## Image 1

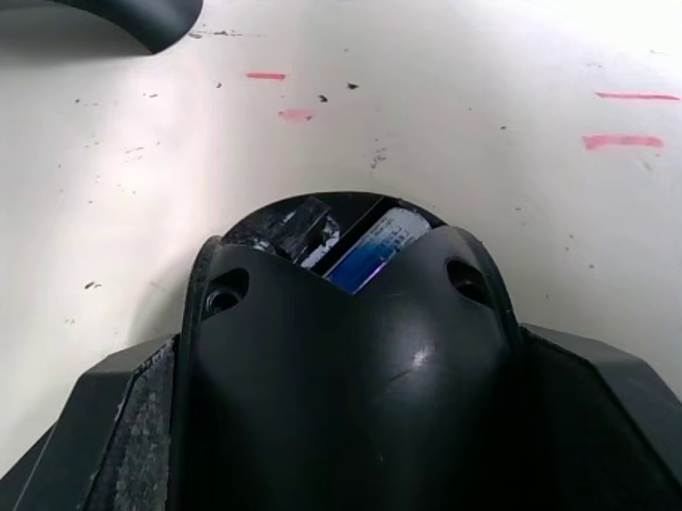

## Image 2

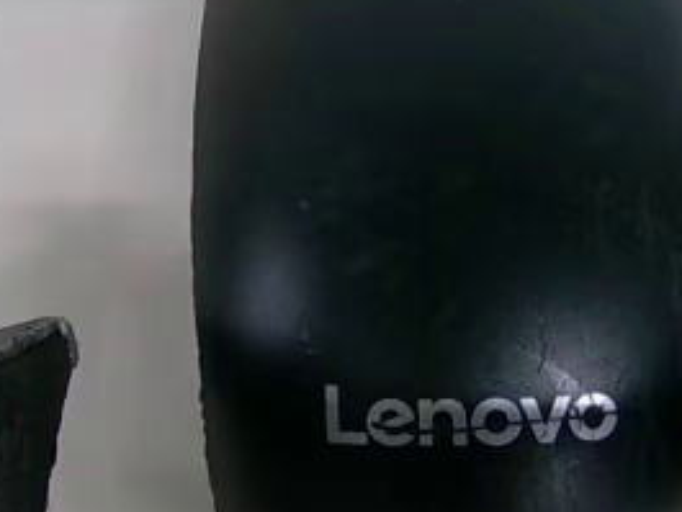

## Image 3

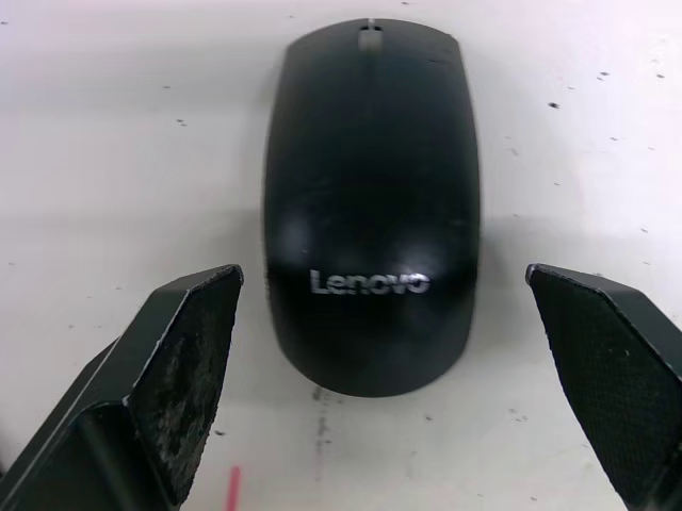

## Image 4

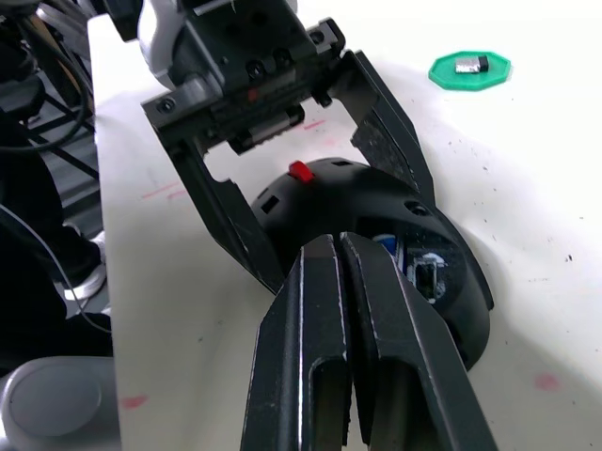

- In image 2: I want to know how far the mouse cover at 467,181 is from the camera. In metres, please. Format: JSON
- {"result_m": 0.094}
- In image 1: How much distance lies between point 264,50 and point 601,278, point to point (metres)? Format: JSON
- {"result_m": 0.125}
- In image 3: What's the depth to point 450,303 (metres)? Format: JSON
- {"result_m": 0.094}
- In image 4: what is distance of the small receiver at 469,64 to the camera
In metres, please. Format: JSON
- {"result_m": 0.219}
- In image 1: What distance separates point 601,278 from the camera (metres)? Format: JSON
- {"result_m": 0.145}
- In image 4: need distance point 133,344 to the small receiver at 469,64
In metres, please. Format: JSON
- {"result_m": 0.233}
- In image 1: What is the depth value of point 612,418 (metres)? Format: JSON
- {"result_m": 0.068}
